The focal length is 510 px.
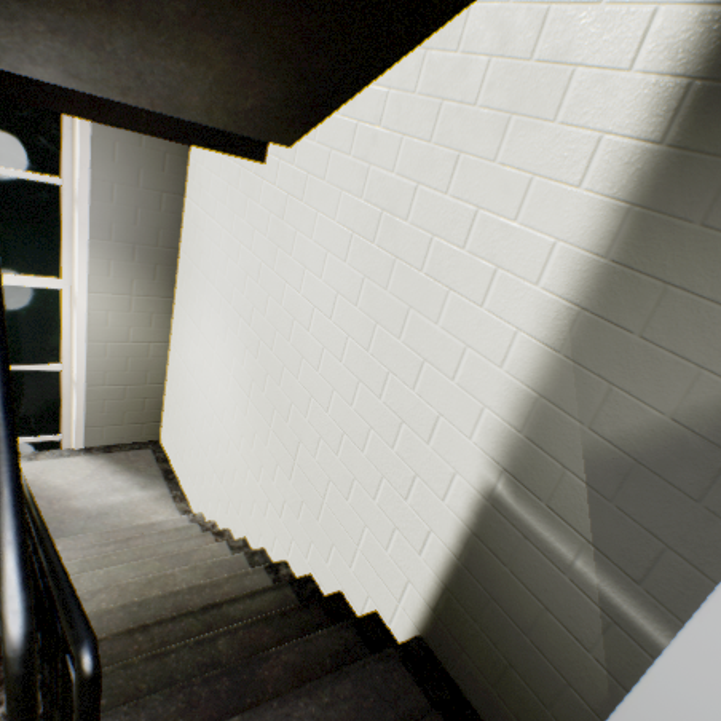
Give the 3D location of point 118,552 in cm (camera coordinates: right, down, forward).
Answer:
(-181, 145, 379)

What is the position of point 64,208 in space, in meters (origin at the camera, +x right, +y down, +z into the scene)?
(-2.54, -1.29, 4.66)

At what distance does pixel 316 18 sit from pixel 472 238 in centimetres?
106

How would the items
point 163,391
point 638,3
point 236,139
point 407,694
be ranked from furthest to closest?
point 163,391 > point 236,139 > point 407,694 > point 638,3

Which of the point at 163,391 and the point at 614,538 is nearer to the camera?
the point at 614,538

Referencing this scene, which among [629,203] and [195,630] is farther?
[195,630]

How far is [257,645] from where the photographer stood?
2.44 m

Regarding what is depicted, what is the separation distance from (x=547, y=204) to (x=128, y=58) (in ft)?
6.33

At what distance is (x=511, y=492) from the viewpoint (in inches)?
74.9

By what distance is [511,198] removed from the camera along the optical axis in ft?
6.31

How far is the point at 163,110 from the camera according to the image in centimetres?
285

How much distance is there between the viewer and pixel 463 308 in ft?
6.93

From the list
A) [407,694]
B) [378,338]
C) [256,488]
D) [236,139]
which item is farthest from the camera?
[256,488]

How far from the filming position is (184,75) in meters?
2.54

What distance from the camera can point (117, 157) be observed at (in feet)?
14.9

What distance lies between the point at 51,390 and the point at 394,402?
4.34m

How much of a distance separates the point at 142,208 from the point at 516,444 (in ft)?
13.9

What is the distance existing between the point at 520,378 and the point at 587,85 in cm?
97

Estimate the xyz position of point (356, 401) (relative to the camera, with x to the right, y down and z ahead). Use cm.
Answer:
(-2, 23, 274)

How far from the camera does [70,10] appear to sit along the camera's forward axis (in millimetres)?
2114

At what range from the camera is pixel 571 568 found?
1.68 metres

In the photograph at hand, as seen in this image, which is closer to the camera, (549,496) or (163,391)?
(549,496)

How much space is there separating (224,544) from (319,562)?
115 cm
